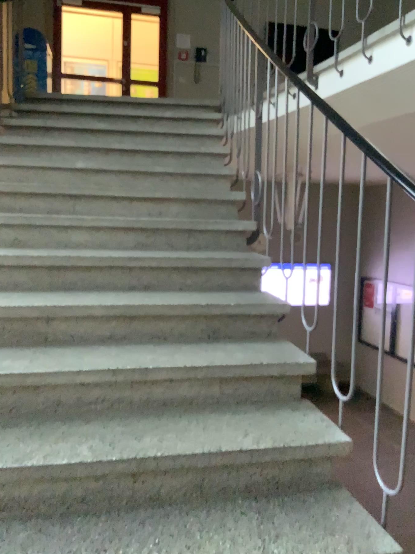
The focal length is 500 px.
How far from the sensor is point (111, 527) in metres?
1.31

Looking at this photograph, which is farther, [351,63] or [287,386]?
[351,63]

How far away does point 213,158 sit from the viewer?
11.1 ft

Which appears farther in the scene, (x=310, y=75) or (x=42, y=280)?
(x=310, y=75)

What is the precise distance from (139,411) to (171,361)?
226mm

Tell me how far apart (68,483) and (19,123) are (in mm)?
3010

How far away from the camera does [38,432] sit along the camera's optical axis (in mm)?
1492

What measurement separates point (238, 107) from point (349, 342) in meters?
1.80

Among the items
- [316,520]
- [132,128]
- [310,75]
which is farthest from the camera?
[132,128]

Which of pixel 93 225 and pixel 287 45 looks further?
pixel 287 45

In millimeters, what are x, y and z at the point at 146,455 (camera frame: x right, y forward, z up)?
(-172, 1404, -502)

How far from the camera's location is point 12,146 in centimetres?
333

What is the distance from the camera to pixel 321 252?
5.85 ft

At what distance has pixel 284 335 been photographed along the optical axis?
2.01 metres

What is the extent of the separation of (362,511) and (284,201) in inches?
49.3

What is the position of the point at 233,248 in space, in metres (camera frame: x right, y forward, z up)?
(0.14, 2.53, 0.15)

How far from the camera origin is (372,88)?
2772 millimetres

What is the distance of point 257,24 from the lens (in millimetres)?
3843

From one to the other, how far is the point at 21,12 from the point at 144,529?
4233 millimetres

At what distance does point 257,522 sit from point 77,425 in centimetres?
61

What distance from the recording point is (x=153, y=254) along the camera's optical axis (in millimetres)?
2386

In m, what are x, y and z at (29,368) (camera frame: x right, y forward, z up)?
(-0.59, 1.65, -0.30)

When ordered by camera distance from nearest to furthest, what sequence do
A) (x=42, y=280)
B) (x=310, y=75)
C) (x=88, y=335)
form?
(x=88, y=335)
(x=42, y=280)
(x=310, y=75)
